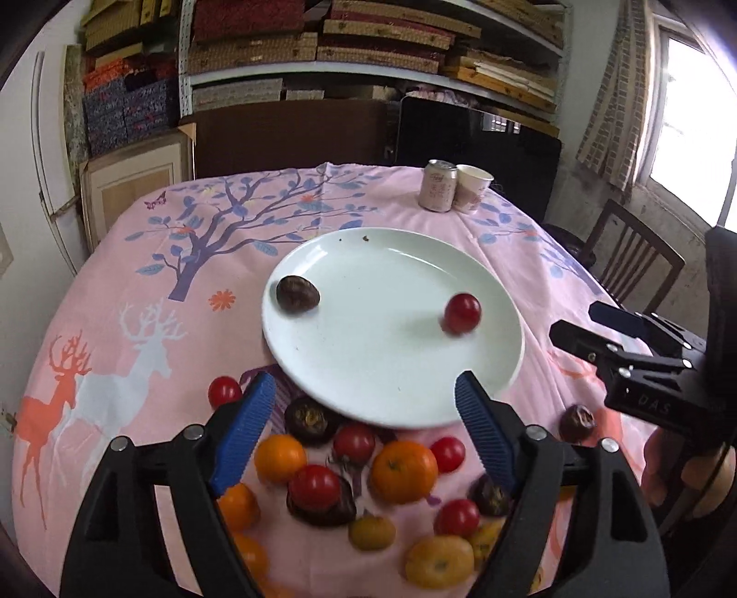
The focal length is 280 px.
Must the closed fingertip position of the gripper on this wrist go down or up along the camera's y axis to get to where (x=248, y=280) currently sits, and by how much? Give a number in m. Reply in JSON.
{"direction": "up", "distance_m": 0.061}

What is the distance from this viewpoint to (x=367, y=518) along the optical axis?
14.2 cm

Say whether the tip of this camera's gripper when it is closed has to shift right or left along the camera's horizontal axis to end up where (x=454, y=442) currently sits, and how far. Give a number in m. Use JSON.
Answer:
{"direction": "right", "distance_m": 0.065}

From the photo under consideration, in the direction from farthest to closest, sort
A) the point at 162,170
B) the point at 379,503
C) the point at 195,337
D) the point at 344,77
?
1. the point at 344,77
2. the point at 162,170
3. the point at 195,337
4. the point at 379,503

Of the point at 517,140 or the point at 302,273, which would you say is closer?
the point at 302,273

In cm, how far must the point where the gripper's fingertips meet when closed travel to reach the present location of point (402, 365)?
12.4

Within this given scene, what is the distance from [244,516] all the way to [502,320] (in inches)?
11.50

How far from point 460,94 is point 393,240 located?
129.7 centimetres

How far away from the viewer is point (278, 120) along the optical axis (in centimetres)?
95.4

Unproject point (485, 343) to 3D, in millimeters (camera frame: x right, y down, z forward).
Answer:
(125, 42, 271)

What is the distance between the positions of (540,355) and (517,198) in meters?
1.361

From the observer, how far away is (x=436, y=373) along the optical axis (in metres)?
0.243

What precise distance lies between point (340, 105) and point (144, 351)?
116.0 cm

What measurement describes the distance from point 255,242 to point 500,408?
1.206 ft

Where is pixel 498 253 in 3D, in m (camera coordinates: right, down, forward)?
(0.213, -0.080, 0.413)

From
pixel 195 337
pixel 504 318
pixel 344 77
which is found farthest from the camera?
pixel 344 77

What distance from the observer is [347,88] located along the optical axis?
100.9 centimetres

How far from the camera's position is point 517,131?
1.066 meters

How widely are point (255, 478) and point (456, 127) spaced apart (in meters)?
1.343

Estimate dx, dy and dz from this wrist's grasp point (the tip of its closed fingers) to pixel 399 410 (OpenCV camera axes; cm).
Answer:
(2.8, 5.0, 8.1)

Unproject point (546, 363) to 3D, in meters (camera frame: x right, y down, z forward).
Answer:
(0.197, 0.065, 0.258)

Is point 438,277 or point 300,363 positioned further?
point 438,277

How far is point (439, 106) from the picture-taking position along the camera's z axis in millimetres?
962

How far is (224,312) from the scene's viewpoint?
0.276 meters

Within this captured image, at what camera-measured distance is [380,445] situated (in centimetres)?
19.6

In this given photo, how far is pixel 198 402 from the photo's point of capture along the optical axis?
0.201m

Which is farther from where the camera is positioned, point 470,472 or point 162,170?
point 162,170
